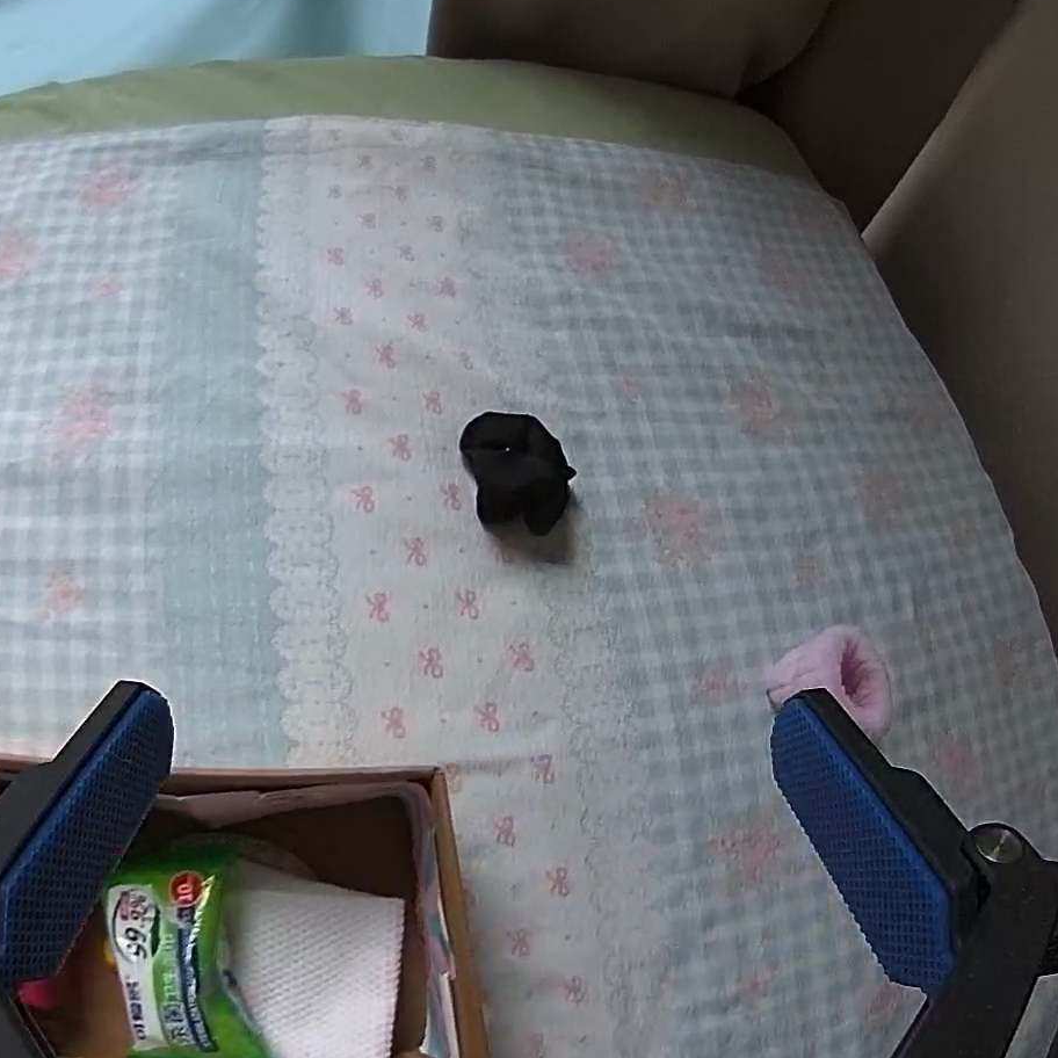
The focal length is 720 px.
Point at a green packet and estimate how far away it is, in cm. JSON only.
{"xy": [180, 975], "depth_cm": 22.2}
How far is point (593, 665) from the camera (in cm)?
37.5
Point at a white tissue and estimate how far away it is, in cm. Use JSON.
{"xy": [325, 986], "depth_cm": 26.2}
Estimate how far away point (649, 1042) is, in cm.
28.5
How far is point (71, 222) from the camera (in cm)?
43.5
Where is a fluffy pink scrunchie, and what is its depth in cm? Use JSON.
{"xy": [853, 675], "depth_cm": 35.1}
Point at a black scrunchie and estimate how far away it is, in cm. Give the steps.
Location: (516, 472)
Endpoints: (465, 470), (573, 478)
Apparent span = sqrt((573 - 465)**2 + (478 - 470)**2) = 108 px
True span ~ 5.6 cm
Distance from the camera = focal length * true span / apparent span = 720 * 5.6 / 108 = 37.3 cm
